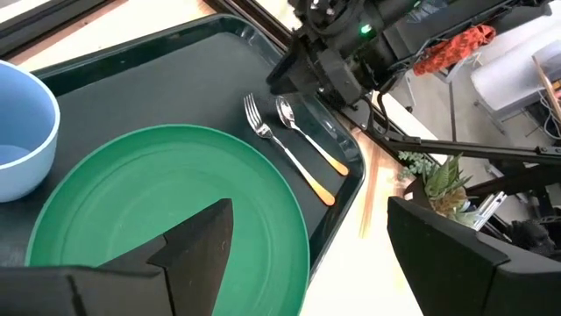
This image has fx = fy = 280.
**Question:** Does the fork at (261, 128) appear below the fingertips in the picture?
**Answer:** no

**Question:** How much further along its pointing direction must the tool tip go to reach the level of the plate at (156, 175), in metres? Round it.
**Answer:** 0.17 m

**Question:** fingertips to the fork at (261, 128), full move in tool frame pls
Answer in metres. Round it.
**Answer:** 0.04 m left / 0.04 m down / 0.31 m forward

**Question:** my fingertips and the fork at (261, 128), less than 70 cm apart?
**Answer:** yes

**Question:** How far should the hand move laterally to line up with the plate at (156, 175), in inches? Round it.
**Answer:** 6 in left

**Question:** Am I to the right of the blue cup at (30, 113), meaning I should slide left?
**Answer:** yes

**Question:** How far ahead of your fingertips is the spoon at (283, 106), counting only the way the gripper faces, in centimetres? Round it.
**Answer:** 35 cm

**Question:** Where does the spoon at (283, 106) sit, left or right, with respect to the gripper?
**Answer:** left

